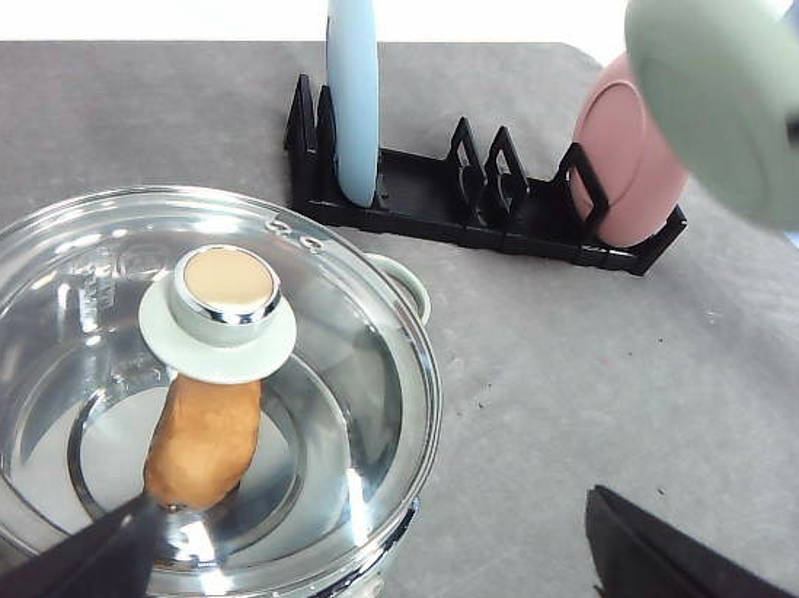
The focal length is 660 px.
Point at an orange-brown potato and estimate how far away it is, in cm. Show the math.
Position in the image: (204, 444)
Edges: (153, 435), (256, 449)
Size in the image = √((256 - 153)² + (449 - 435)²) = 104 px
Actual size ≈ 5.4 cm
Depth = focal length × actual size / size in the image = 660 × 5.4 / 104 = 34.3 cm
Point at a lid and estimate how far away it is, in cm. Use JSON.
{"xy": [45, 384], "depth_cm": 37.5}
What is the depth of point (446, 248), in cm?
68.1
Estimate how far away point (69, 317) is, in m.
0.376
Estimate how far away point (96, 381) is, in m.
0.407
